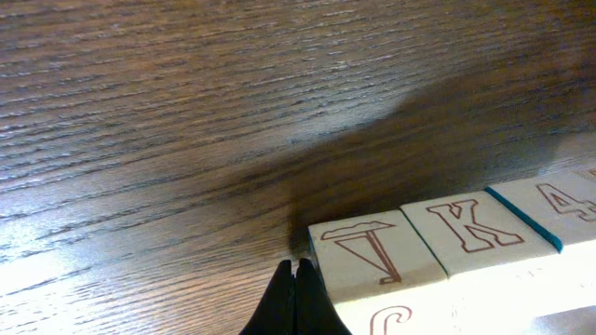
### How far is the block near [489, 249] from me, looking through this camera, in centimeters?
8.1 centimeters

### With respect to the gripper, is the block near [489, 249] located on the left or on the right?
right

### What vertical jog, in the end effector's frame, puts the fingertips in line with the block near [489, 249], in centimeters?
up 1.7 centimeters

